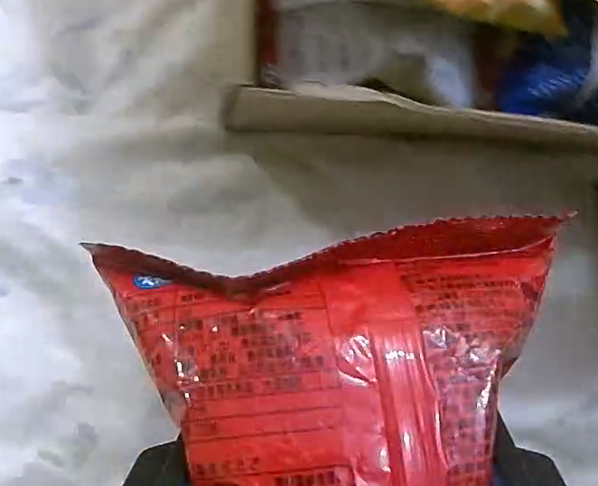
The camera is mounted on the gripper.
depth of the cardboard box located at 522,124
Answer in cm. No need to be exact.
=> 15 cm.
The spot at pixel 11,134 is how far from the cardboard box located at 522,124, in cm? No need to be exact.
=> 20 cm.
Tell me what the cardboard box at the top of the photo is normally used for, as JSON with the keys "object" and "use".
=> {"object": "cardboard box", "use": "holding, storing or carrying items"}
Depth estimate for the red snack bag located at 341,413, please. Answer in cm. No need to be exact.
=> 9 cm.
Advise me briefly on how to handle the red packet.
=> Grip it gently to avoid crushing it.
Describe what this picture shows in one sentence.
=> A shiny red packet with dark printed text is at the gripper in the foreground, above a pale, wrinkled surface, with part of a cardboard box holding some packages behind it.
